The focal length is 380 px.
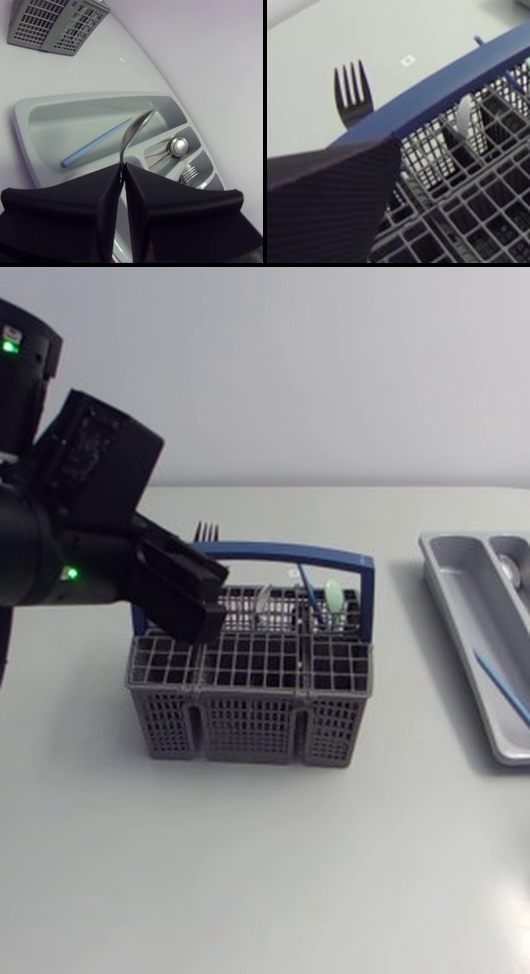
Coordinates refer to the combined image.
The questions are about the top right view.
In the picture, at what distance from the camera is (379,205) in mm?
99

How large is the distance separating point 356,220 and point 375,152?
0.058 feet

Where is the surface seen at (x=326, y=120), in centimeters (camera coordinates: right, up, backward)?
(-9.4, 1.1, -48.2)

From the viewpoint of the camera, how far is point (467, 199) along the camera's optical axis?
23.5 centimetres

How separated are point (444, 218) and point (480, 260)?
0.036m

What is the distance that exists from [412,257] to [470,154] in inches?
3.23

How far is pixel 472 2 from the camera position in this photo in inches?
21.44

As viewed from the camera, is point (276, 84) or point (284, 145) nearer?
point (284, 145)

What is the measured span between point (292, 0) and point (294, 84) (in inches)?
8.35

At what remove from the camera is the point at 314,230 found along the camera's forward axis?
0.228 feet

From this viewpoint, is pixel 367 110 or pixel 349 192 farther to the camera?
pixel 367 110

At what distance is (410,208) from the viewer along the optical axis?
0.260 m

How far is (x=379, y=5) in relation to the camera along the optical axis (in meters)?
0.601

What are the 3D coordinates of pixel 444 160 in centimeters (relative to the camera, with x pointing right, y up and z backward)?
(3.2, -2.1, -26.7)

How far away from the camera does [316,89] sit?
52.1 cm

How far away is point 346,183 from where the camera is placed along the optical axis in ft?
0.263

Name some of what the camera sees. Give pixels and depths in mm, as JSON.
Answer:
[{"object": "blue handle", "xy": [477, 75], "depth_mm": 167}]
